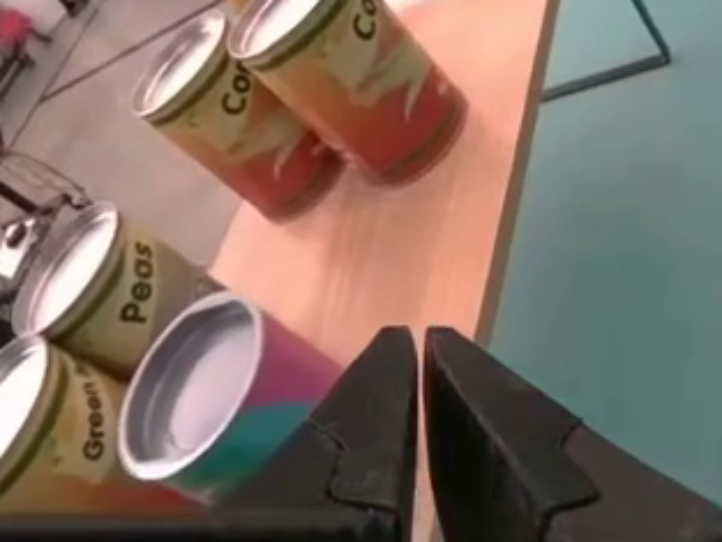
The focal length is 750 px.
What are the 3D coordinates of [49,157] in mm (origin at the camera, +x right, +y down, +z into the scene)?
(-1800, -653, 4250)

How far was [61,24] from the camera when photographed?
5.37 metres

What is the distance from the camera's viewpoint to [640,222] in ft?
1.47

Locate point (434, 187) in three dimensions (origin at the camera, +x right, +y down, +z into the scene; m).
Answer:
(0.034, -0.039, 0.347)

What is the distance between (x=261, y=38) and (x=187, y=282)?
11.2cm

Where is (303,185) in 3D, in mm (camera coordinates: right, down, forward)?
(-31, -46, 398)

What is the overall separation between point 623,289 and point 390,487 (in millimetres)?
396

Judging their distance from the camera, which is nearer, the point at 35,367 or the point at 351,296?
the point at 35,367

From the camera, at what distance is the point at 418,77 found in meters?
0.34

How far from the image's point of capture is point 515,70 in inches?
14.05

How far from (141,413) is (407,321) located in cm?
11.4

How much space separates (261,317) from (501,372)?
150 mm

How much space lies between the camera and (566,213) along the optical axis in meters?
0.49

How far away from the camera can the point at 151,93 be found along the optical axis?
1.239ft

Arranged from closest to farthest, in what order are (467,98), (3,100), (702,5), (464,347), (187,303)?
(464,347)
(187,303)
(467,98)
(702,5)
(3,100)

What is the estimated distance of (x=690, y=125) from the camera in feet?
1.51

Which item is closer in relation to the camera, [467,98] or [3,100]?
[467,98]

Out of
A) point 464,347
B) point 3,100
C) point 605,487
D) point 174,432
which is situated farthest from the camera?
point 3,100

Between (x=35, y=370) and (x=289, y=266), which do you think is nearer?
(x=35, y=370)

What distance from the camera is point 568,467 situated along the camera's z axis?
6.6 cm

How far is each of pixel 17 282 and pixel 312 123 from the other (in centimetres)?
309.6

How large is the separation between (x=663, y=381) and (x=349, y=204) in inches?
7.26

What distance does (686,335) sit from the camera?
391mm
